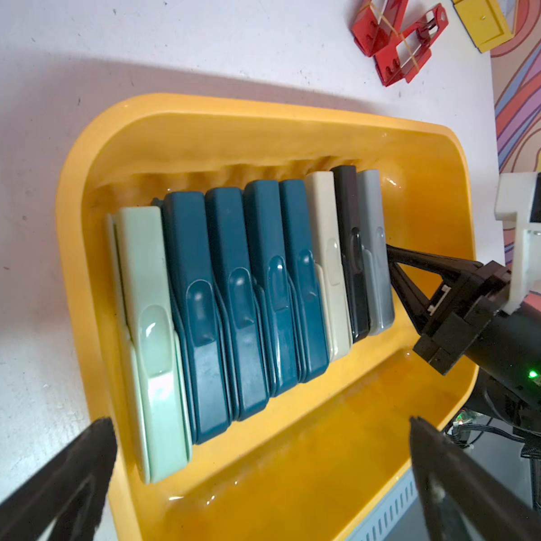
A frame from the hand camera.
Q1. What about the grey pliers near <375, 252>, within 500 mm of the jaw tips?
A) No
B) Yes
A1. B)

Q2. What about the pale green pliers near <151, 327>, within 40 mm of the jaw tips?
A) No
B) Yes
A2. A)

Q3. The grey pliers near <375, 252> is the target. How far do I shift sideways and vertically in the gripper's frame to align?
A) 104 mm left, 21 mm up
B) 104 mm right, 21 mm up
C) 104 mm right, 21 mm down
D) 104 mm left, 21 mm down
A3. C)

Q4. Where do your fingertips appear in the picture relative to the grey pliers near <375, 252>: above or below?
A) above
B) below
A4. B)

